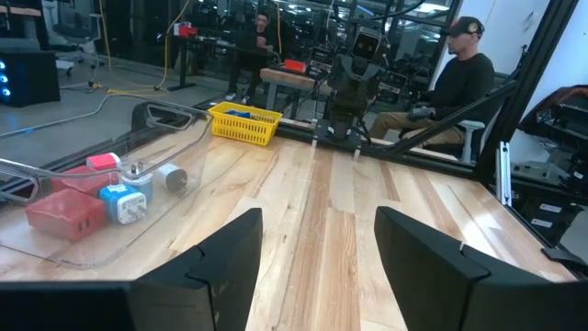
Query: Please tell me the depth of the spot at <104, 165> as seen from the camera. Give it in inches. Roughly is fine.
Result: 16 inches
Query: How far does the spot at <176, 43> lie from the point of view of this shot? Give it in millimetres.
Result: 4654 millimetres
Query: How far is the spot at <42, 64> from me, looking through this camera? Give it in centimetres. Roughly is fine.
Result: 302 centimetres
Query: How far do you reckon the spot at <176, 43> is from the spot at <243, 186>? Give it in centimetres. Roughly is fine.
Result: 495 centimetres
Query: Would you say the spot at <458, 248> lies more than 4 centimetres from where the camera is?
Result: yes
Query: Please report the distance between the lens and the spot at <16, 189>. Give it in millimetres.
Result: 343 millimetres
